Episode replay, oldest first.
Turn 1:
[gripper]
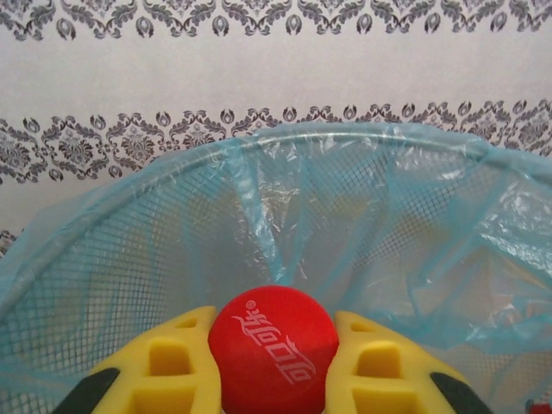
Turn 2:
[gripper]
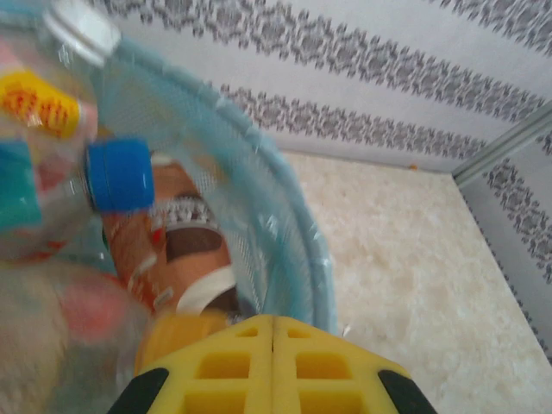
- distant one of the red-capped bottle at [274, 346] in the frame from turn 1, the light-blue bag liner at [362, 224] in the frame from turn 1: The light-blue bag liner.
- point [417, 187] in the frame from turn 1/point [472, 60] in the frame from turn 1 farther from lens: Point [472, 60] in the frame from turn 1.
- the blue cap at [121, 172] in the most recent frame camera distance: 127 millimeters.
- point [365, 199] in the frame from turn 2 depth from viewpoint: 652 millimeters.
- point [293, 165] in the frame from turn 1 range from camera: 193 millimeters.
